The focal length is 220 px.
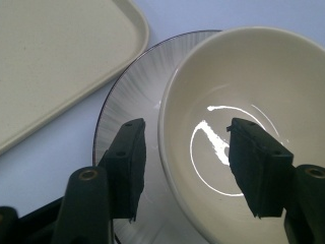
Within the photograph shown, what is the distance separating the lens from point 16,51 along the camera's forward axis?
0.169 metres

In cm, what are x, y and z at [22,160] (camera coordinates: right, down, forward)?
(-9.4, 2.6, 15.1)

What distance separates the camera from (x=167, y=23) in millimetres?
197

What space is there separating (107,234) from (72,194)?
0.019 m

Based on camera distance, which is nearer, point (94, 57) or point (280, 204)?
point (280, 204)

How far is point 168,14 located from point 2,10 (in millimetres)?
134

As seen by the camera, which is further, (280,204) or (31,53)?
(31,53)

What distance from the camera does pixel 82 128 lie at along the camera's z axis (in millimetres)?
162

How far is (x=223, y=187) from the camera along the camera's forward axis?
0.152 meters

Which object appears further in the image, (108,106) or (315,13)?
(315,13)

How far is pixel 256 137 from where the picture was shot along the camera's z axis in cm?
7.5

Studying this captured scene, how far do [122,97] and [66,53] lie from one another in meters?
0.065

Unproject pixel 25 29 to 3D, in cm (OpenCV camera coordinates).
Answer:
(-10.7, -7.3, 17.5)

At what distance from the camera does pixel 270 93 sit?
0.141m

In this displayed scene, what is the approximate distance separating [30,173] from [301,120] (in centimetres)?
18.4

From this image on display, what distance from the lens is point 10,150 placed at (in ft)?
0.494

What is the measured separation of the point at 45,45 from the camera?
17.3 cm
